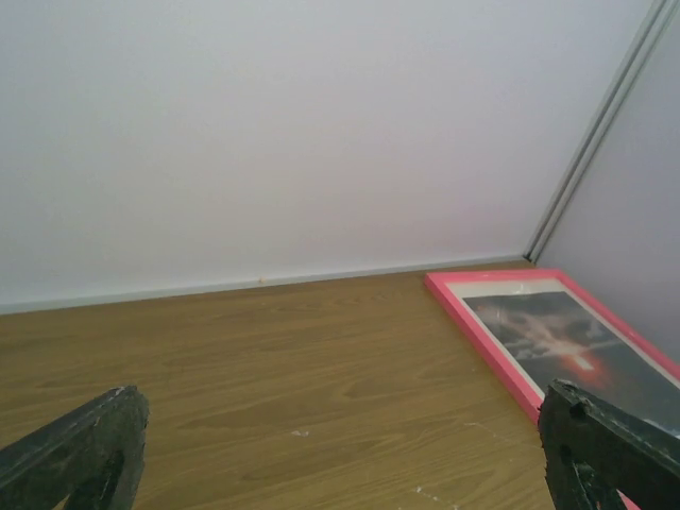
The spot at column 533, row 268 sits 90 cm from the camera.
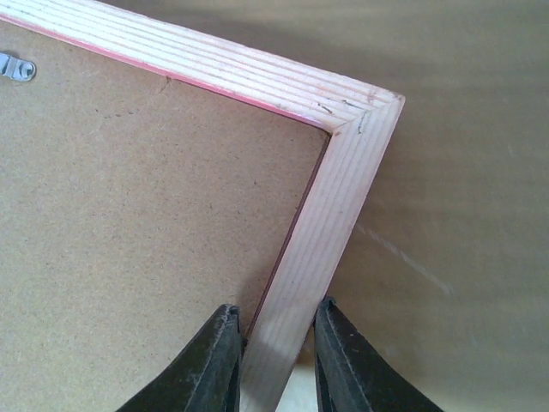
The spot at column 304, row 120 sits 10 cm from the camera.
